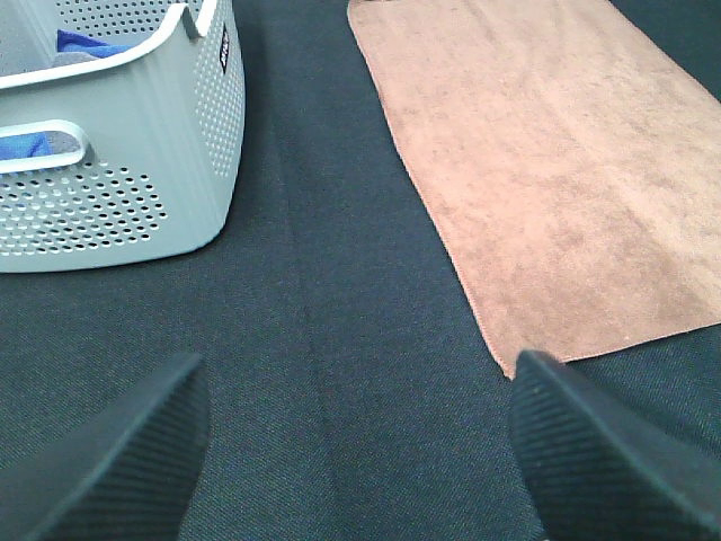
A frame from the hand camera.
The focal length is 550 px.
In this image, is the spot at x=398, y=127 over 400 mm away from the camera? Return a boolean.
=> true
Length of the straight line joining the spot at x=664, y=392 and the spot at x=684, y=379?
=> around 1.9 cm
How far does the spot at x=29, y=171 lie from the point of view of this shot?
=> around 34.7 cm
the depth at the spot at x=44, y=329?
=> around 41.4 cm
